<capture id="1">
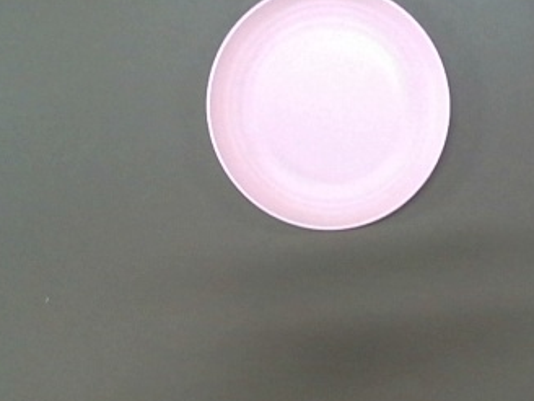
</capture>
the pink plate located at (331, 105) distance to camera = 20.8 in.
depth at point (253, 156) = 21.3 in.
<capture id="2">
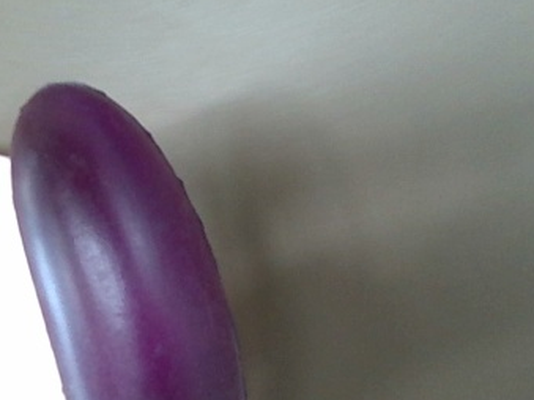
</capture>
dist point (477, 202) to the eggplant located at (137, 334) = 6.2 in.
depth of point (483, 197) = 9.0 in.
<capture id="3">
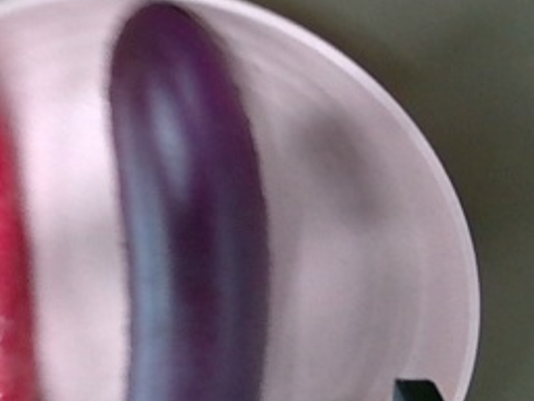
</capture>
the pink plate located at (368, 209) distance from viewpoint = 9.5 in.
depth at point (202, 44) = 7.9 in.
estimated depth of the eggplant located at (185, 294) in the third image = 8.3 in.
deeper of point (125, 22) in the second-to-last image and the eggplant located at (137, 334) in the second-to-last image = Point (125, 22) in the second-to-last image.
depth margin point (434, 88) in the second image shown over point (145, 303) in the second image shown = 4.3 in.
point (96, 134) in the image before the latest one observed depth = 4.6 in.
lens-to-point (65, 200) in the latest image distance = 9.7 in.
